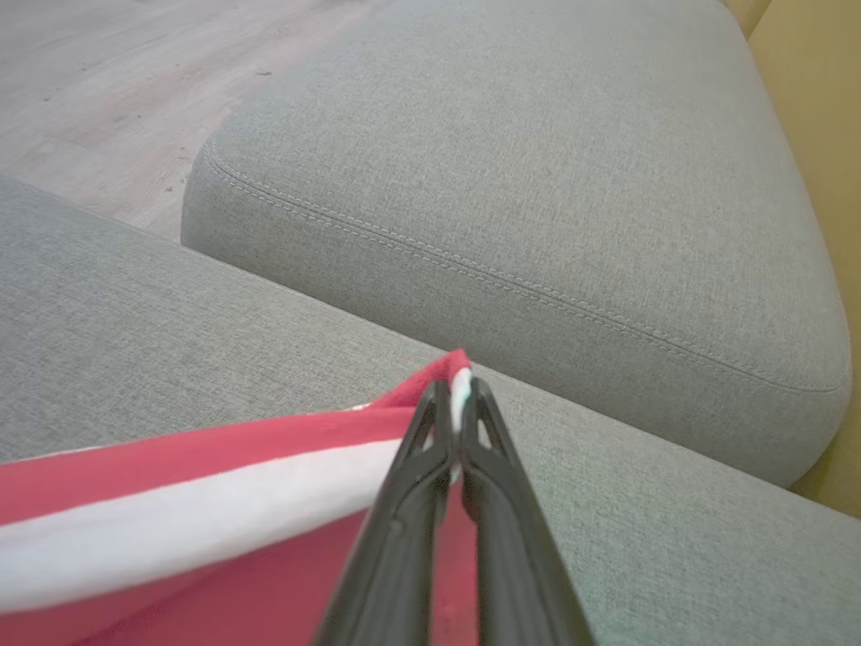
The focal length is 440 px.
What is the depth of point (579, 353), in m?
0.31
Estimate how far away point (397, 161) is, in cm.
33.1
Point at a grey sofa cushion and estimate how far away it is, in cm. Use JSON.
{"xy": [508, 178], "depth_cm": 33.3}
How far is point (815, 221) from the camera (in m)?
0.40
